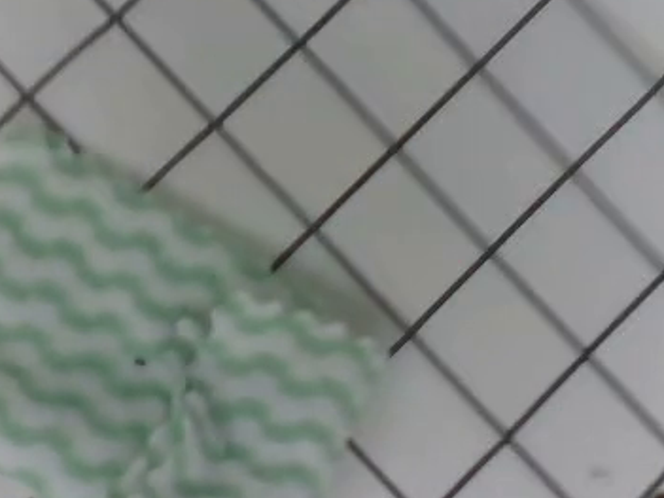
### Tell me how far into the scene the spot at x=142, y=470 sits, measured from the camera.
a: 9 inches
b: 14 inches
b

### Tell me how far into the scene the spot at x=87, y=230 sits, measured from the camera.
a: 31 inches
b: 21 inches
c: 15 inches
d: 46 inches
c

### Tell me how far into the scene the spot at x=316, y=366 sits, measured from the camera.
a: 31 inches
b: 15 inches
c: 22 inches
b

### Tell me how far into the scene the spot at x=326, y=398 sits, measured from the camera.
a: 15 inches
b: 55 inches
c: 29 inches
a

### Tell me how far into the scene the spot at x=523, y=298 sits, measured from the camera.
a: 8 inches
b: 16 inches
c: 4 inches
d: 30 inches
b

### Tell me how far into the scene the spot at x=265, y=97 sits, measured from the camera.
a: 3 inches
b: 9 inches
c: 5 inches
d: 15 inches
d

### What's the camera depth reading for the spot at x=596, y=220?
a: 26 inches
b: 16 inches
b

